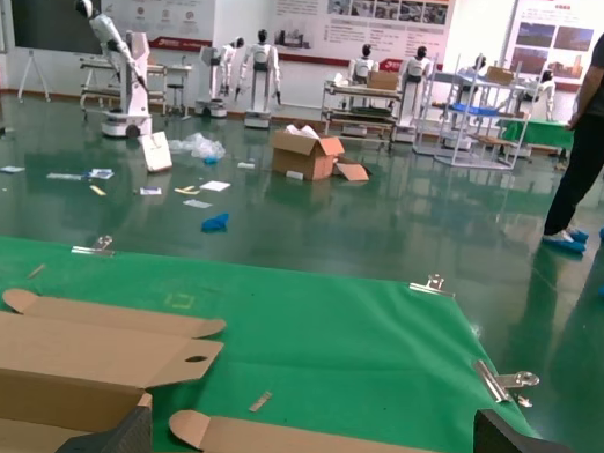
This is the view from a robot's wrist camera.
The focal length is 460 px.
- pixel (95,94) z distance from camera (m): 6.48
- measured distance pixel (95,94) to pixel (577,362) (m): 6.65
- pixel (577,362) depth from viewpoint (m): 2.04
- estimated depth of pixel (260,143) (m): 5.90
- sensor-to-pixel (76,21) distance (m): 6.26
